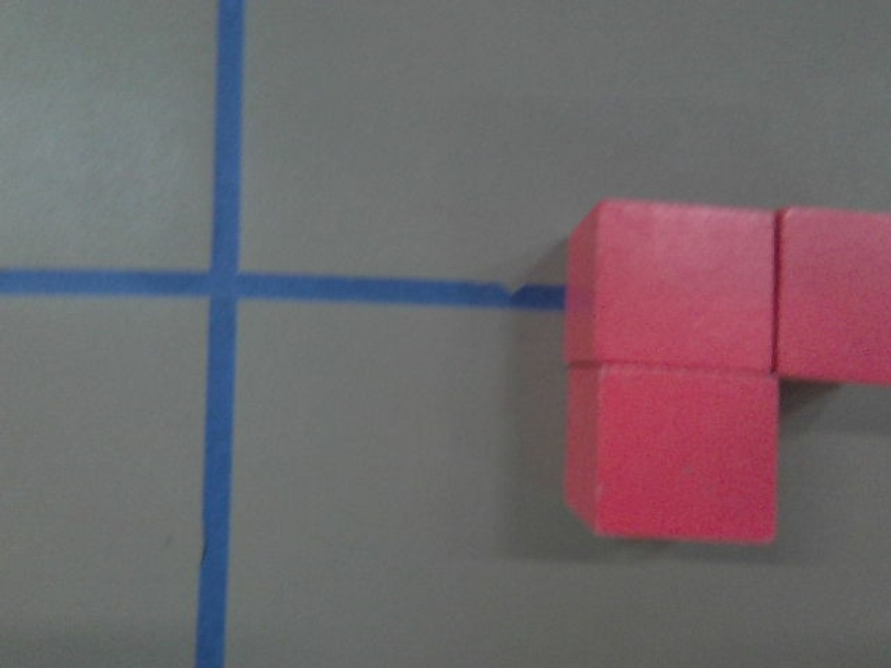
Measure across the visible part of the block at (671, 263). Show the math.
Physical span ≈ 4.6 cm
Edge pixels: (668, 364), (674, 203)
Span in the image = sqrt((674 - 668)^2 + (364 - 203)^2) = 161 px
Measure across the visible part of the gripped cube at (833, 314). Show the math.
Physical span ≈ 4.9 cm
Edge pixels: (833, 380), (835, 210)
Span in the image = sqrt((835 - 833)^2 + (380 - 210)^2) = 170 px
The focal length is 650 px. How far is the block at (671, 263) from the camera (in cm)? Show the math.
Distance from the camera = focal length * physical span / span in the image = 650 * 4.6 / 161 = 18.6 cm
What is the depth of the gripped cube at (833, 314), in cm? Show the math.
Distance from the camera = focal length * physical span / span in the image = 650 * 4.9 / 170 = 18.7 cm
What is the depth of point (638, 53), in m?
0.238
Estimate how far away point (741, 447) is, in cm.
18.2
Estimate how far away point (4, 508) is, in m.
0.228
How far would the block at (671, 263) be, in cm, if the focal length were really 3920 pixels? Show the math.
Distance from the camera = focal length * physical span / span in the image = 3920 * 4.6 / 161 = 112.0 cm
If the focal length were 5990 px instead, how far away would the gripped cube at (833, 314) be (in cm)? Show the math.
Distance from the camera = focal length * physical span / span in the image = 5990 * 4.9 / 170 = 172.7 cm
